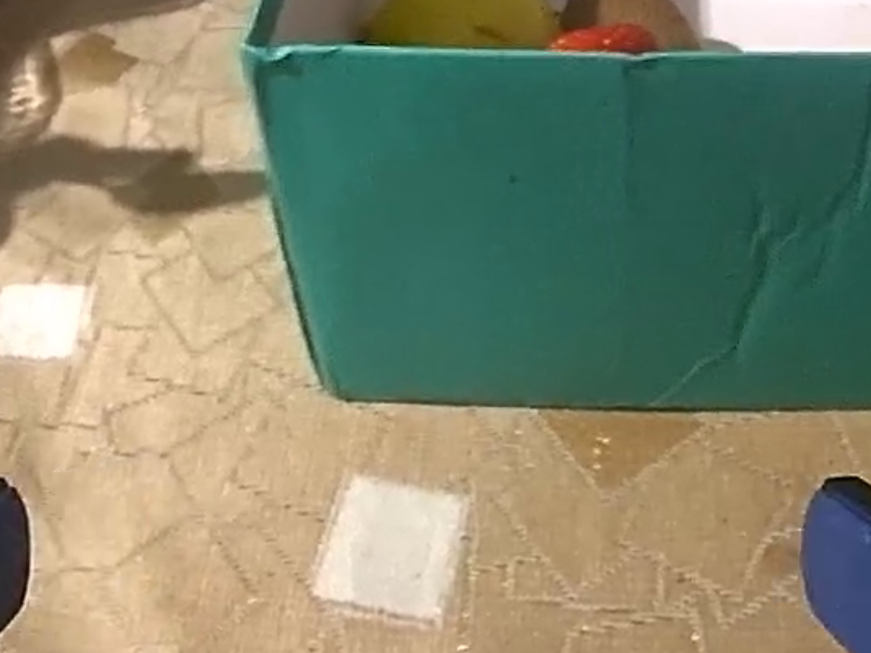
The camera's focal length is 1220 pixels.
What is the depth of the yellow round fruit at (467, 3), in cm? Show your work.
Physical size: about 4.8 cm
Edge pixels: (381, 3), (547, 3)
Size in the image = 547 - 381 = 166 px
Depth = focal length * physical size / size in the image = 1220 * 4.8 / 166 = 35.3 cm
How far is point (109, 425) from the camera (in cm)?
31.7
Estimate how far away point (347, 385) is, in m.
0.308
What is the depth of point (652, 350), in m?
0.283
